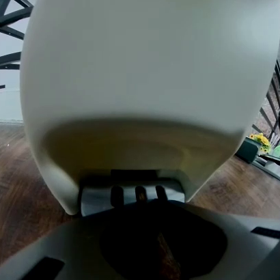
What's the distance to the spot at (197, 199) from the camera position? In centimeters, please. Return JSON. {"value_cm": 16.0}
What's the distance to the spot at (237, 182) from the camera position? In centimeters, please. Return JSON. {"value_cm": 22.0}
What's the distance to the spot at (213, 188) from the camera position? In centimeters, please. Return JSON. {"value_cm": 19.0}
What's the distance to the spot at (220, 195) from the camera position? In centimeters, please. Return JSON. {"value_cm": 16.9}
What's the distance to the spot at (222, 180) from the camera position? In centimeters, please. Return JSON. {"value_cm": 22.1}
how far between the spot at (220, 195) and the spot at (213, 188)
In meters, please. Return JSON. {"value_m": 0.025}
